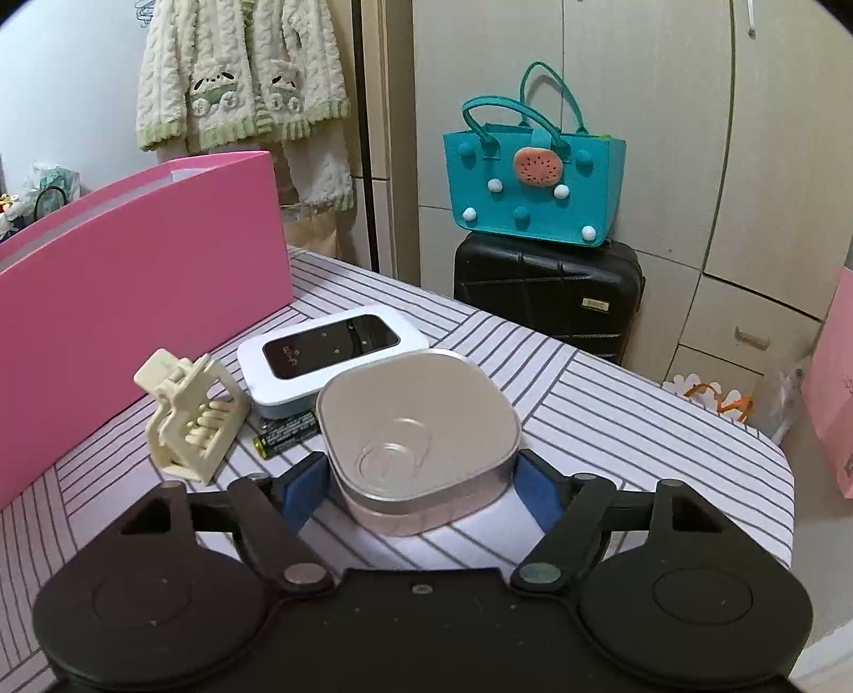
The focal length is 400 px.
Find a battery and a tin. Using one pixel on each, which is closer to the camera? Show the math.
Battery: at (284, 430), depth ≈ 17.6 cm
Tin: at (421, 425), depth ≈ 13.9 cm
Compare the depths: 13.9 < 17.6
Answer: tin
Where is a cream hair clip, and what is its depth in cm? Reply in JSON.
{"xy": [190, 417], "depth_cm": 15.6}
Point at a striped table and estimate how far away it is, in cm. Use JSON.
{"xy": [612, 425], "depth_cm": 18.5}
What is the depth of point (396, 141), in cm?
105.7
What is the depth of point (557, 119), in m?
0.68
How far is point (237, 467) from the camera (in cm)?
16.8
